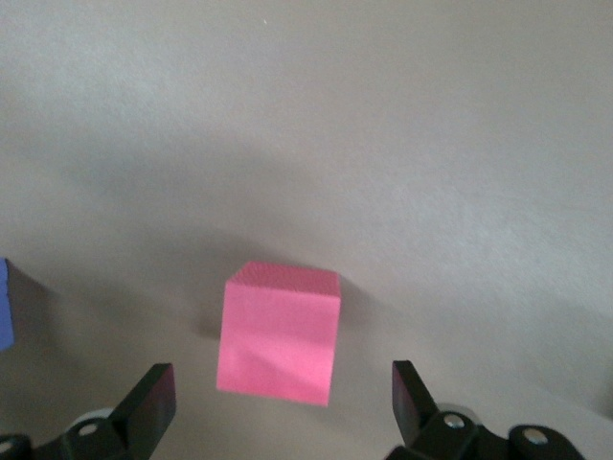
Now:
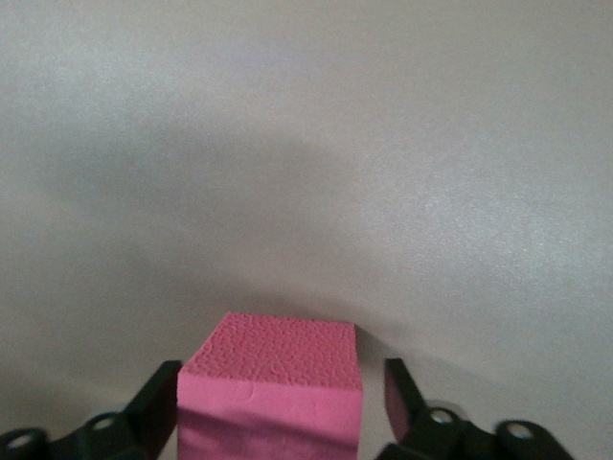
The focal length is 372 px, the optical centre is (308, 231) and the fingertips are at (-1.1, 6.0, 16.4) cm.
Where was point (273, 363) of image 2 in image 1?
[285, 284]
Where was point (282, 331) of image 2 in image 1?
[288, 272]
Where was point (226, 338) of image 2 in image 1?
[252, 272]
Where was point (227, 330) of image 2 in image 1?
[251, 268]
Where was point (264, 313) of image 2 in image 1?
[274, 262]
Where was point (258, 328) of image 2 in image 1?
[272, 269]
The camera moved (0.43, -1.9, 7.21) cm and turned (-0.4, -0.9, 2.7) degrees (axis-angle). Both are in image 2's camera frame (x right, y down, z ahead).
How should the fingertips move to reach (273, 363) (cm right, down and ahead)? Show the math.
Same point in image 1: (285, 284)
Lens distortion: small
Without the rotation = (285, 284) rotated by (0.4, 0.9, -2.7) degrees = (293, 282)
Disparity in y = 282 - 363 = -81 px
Pixels from centre = 282 - 231 = 51 px
Depth = (focal length · move down - pixels from centre · move ahead) / disparity = (372 · (-1.9) - 51 · 7.21) / (-81) = (-706.8 - 367.71) / (-81) = -1074.51 / (-81) = 13.3 cm
Right of the camera = (x - centre x) · depth / focal length = (273 - 308) · 13.3 / 372 = -1.3 cm
Down from the camera = (y - centre y) · depth / focal length = (363 - 231) · 13.3 / 372 = 4.7 cm
From the fingertips = (right, down, depth) - fingertips = (-1.3, 4.7, 13.3) - (-1.1, 6.0, 16.4) = (-0.2, -1.3, -3.1) cm
Would closing now pinch that exact spot? maybe
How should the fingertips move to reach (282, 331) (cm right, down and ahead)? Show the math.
Same point in image 1: (288, 272)
Lens distortion: small
Without the rotation = (288, 272) rotated by (0.4, 0.9, -2.7) degrees = (296, 270)
Disparity in y = 270 - 331 = -61 px
Pixels from centre = 270 - 231 = 39 px
Depth = (focal length · move down - pixels from centre · move ahead) / disparity = (372 · (-1.9) - 39 · 7.21) / (-61) = (-706.8 - 281.19) / (-61) = -987.99 / (-61) = 16.2 cm
Right of the camera = (x - centre x) · depth / focal length = (282 - 308) · 16.2 / 372 = -1.1 cm
Down from the camera = (y - centre y) · depth / focal length = (331 - 231) · 16.2 / 372 = 4.4 cm
From the fingertips = (right, down, depth) - fingertips = (-1.1, 4.4, 16.2) - (-1.1, 6.0, 16.4) = (0.0, -1.6, -0.2) cm
Would closing now pinch that exact spot? maybe
